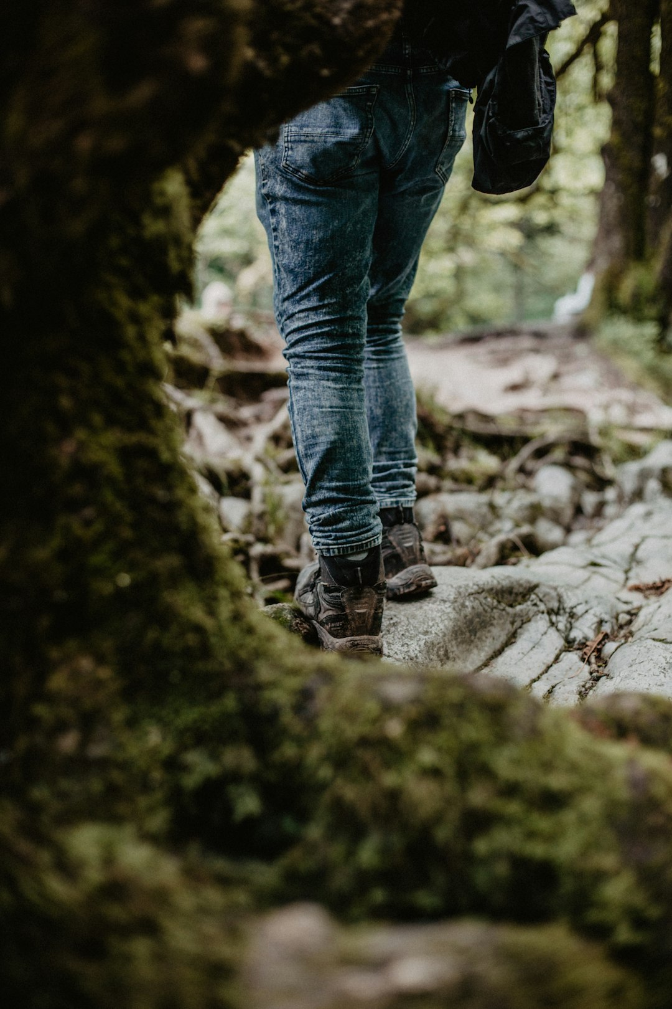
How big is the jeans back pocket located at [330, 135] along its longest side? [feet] 0.6 feet
